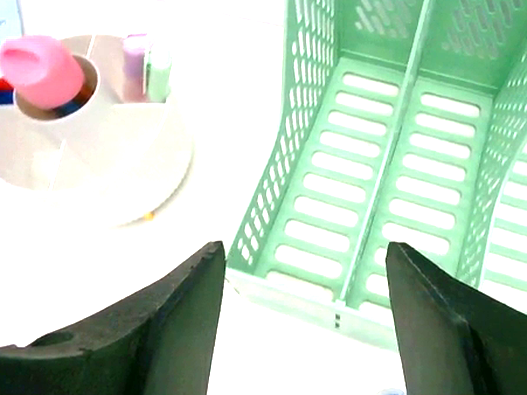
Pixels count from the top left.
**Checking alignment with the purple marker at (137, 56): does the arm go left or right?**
Left

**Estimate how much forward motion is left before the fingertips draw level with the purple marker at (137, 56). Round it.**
8 in

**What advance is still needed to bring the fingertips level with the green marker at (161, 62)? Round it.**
7 in

